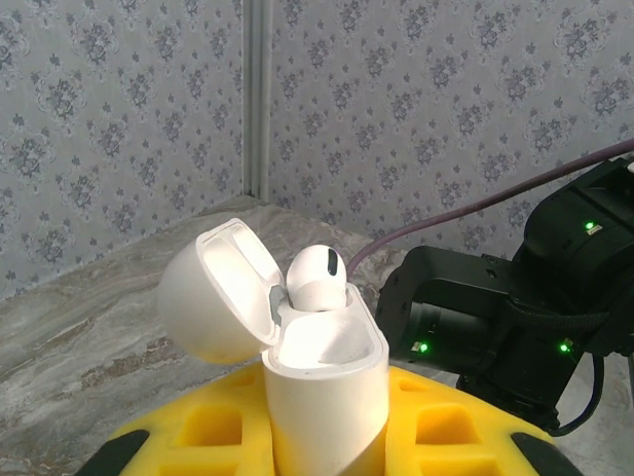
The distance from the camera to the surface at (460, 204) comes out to 71 cm.
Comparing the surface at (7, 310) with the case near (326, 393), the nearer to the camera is the case near (326, 393).
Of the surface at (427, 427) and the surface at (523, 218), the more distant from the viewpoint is the surface at (523, 218).
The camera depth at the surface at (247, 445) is 6 cm.
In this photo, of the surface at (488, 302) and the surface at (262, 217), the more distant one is the surface at (262, 217).
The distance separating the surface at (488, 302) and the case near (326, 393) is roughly 19 cm.
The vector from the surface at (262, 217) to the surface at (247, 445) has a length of 73 cm.
